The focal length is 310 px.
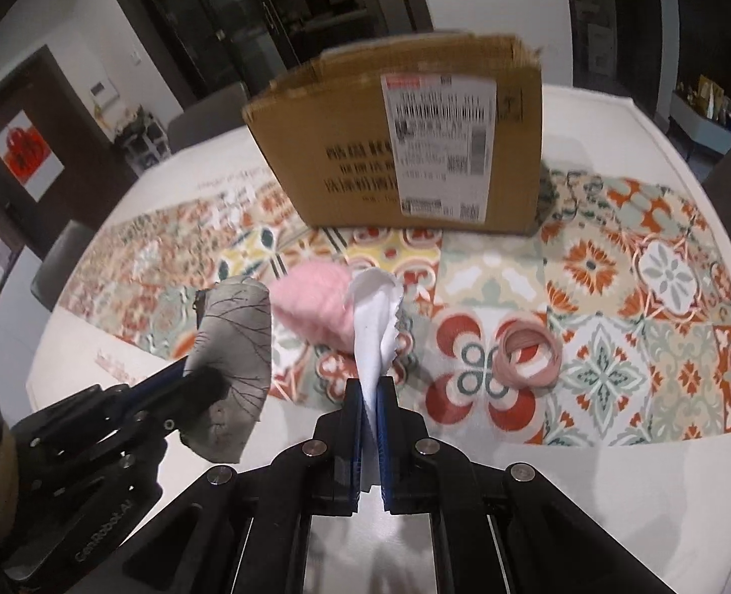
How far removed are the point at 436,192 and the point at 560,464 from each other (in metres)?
0.22

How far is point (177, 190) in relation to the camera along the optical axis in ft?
1.87

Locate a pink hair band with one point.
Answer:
[529,351]

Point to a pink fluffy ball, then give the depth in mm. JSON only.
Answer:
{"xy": [315, 306], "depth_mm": 206}

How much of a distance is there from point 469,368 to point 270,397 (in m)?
0.15

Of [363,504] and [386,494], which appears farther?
[363,504]

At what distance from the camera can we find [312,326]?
210 millimetres

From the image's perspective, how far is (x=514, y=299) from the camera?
0.713ft

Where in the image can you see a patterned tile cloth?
[640, 311]

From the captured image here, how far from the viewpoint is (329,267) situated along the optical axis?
227mm

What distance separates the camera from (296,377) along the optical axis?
0.776 ft

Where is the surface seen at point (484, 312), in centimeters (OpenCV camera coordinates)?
(8.9, 1.1, 21.9)

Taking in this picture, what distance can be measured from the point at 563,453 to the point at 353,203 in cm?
25.9

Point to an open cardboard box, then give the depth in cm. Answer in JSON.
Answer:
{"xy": [403, 145], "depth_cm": 20.3}

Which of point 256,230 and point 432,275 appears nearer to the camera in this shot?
point 432,275

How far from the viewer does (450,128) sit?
7.05 inches

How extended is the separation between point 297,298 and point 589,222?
0.27 m

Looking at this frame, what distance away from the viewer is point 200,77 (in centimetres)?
134.5

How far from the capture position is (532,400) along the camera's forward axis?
174 mm

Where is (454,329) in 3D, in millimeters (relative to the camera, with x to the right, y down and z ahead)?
(65, 23, 220)

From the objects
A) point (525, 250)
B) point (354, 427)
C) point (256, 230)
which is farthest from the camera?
point (256, 230)
